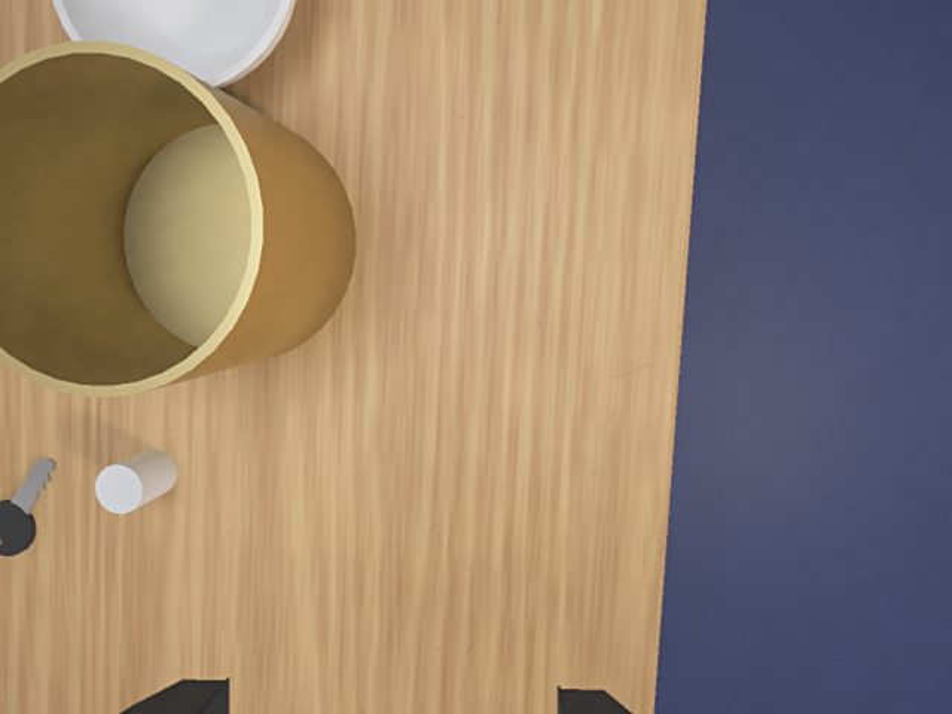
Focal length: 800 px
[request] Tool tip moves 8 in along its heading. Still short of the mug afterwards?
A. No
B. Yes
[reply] A.
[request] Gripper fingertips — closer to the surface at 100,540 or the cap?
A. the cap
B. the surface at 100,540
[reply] A.
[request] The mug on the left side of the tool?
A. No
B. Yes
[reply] B.
